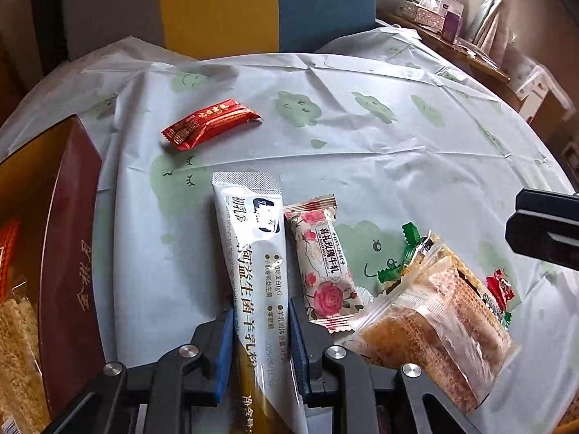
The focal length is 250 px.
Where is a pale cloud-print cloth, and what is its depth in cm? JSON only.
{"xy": [385, 156], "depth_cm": 18.5}
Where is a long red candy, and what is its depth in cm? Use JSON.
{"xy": [211, 124], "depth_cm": 17.7}
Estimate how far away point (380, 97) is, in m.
0.239
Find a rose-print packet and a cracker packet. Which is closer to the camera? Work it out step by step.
Rose-print packet: at (322, 262), depth: about 12.2 cm
Cracker packet: at (433, 328), depth: about 8.3 cm
Comparison: 8.3 < 12.2
Answer: cracker packet
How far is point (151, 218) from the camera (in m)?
0.145
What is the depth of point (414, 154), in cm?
19.0
